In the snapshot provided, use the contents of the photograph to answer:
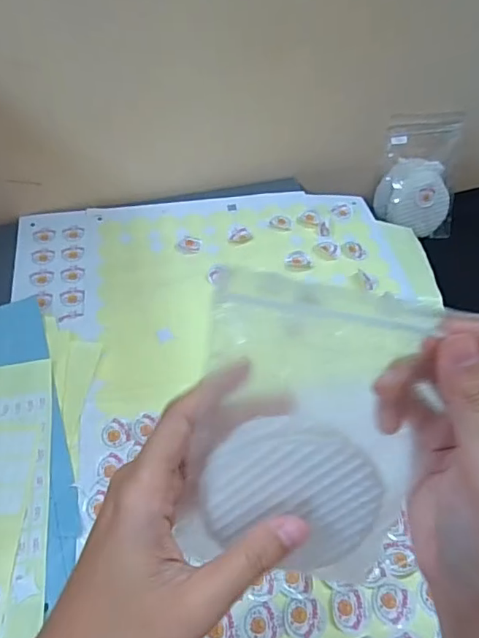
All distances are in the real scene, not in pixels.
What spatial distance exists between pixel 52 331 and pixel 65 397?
71 mm

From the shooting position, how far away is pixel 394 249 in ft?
1.827

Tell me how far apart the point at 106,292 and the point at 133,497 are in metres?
0.333

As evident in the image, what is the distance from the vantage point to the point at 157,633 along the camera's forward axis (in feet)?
0.583

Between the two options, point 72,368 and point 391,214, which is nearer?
point 72,368

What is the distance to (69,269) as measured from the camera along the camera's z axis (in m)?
0.524

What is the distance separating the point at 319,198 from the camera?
1.986ft

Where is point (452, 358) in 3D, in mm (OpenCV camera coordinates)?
(76, 14, 182)

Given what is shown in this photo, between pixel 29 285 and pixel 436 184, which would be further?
pixel 436 184

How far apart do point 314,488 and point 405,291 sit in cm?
34.3

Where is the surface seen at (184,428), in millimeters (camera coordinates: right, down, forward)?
(-22, 45, 207)

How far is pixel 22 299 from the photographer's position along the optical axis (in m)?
0.498

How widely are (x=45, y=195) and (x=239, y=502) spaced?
47.0 cm

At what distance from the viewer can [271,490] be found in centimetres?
20.7

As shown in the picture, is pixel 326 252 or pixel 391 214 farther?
pixel 391 214

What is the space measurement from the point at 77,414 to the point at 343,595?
242 millimetres

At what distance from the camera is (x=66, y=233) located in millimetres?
555

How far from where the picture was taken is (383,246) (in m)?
0.556

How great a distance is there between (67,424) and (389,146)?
483 mm

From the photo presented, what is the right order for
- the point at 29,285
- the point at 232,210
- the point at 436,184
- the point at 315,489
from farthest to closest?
1. the point at 436,184
2. the point at 232,210
3. the point at 29,285
4. the point at 315,489

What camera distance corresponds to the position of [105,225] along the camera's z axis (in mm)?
563

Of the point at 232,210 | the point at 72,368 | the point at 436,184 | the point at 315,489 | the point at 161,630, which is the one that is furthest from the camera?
the point at 436,184

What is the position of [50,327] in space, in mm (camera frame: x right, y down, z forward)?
(-174, 8, 468)
